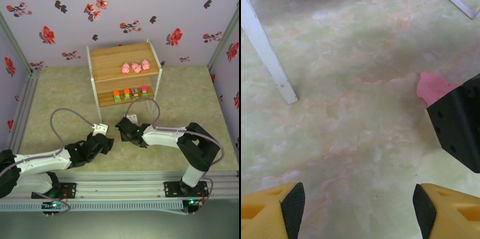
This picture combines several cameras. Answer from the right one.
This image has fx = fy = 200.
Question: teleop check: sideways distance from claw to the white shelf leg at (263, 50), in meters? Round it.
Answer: My estimate is 0.07 m left.

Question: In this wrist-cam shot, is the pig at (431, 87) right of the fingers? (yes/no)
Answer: yes

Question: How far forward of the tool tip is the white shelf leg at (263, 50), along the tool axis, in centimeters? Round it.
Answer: I'd say 8 cm.

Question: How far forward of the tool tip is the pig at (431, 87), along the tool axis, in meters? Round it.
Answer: About 0.12 m, forward only.

